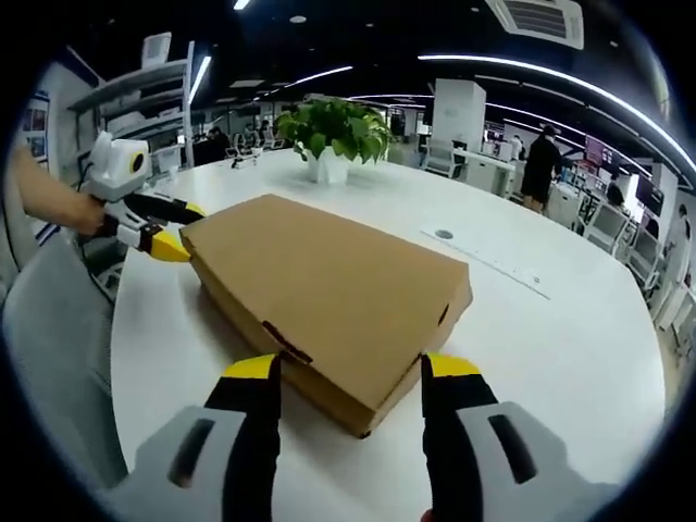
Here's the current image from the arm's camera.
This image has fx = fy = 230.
In three-dimensional space, how far apart are pixel <415, 164> and pixel <436, 248> in cm? No need to be exact.
About 435 cm
Judging from the image, how far is pixel <458, 303> from pixel <542, 237> in cm? No need to be exact.
About 56 cm
Verify: pixel <542, 237> has smaller depth from the camera than pixel <436, 248>. Write 1 for yes and 0 for no.
0
Of pixel <458, 303> and pixel <208, 202>, which one is farther from the camera?
Pixel <208, 202>
How far off is pixel <482, 344> from whoever took this picture in cm? No need to be exact.
About 21 cm
Compared with pixel <463, 226>, is pixel <415, 164> farther from the camera? Write 1 for yes and 0 for no.
1
Tell me how far it is between pixel <208, 202> and pixel <463, 226>. Give it in cm. No need to be exact.
About 71 cm
